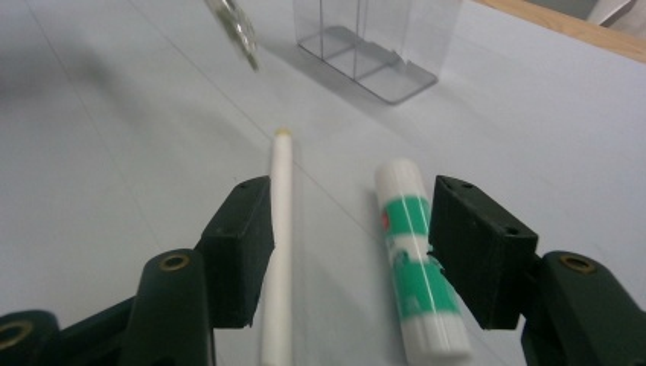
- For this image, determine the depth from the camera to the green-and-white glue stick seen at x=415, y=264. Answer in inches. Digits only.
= 5.5
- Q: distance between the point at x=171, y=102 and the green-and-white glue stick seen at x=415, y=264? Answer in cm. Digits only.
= 21.7
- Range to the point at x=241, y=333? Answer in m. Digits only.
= 0.147
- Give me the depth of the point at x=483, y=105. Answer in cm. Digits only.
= 24.7
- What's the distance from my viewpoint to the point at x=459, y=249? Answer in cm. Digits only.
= 8.7
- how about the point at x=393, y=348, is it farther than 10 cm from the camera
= yes
